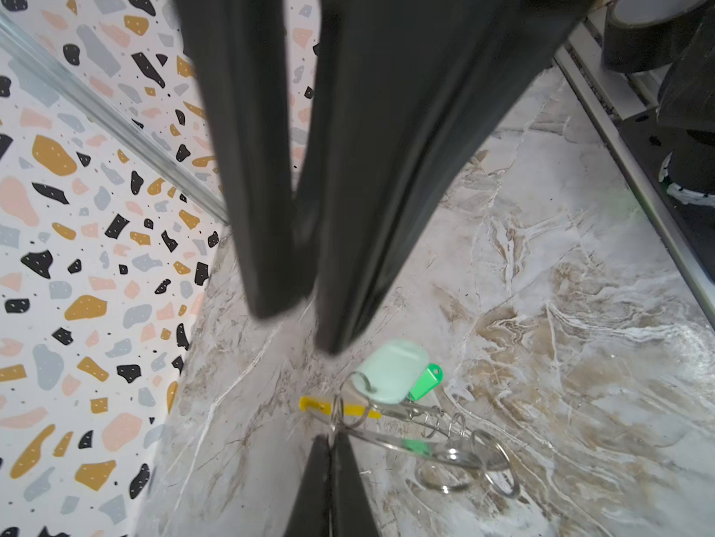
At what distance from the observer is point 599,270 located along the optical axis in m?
0.323

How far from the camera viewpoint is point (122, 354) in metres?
0.500

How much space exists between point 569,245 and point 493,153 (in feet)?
0.555

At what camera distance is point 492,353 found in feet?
1.078

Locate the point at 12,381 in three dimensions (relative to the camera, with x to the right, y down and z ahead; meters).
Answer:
(-0.492, 0.148, 0.370)

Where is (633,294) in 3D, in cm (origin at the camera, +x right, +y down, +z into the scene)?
(25.0, 2.3, 30.2)

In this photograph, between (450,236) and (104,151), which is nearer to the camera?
(450,236)

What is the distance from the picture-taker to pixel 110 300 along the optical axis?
0.504 meters

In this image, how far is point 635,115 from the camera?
0.379 metres

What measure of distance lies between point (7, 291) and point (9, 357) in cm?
9.0

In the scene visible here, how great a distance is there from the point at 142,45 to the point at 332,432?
65.1 centimetres

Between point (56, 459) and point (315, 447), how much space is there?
1.891 ft

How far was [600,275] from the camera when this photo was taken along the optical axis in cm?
32.1

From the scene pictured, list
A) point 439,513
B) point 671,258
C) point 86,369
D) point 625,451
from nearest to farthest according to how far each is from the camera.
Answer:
1. point 625,451
2. point 439,513
3. point 671,258
4. point 86,369

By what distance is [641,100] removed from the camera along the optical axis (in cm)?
38.9

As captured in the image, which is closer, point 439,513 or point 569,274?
point 439,513

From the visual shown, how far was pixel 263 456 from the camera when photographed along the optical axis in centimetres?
38.9
